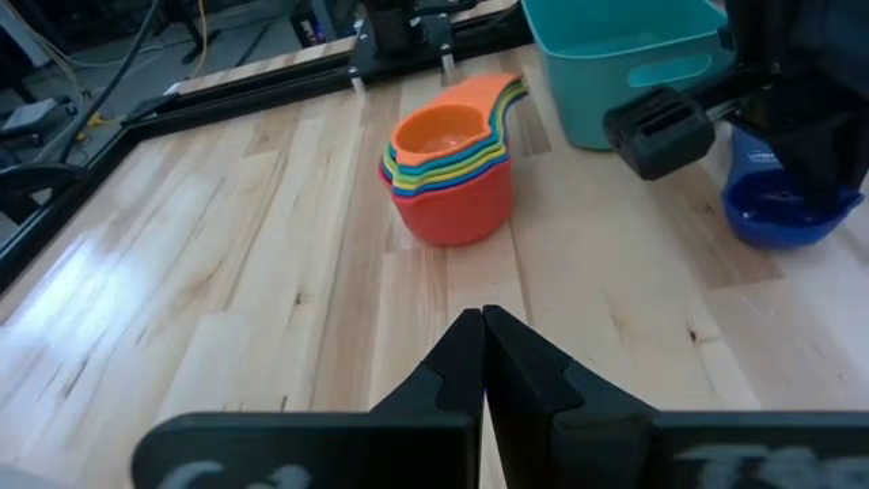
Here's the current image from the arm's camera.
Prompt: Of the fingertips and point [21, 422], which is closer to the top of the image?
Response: The fingertips

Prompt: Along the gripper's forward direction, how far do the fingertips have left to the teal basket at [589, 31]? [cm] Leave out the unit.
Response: 38.0

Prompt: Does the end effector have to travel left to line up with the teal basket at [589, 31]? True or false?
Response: False

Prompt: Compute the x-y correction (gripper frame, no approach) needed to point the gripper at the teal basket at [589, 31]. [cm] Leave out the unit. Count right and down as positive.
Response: (13.7, -11.0)

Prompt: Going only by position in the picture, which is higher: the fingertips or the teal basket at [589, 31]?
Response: The teal basket at [589, 31]

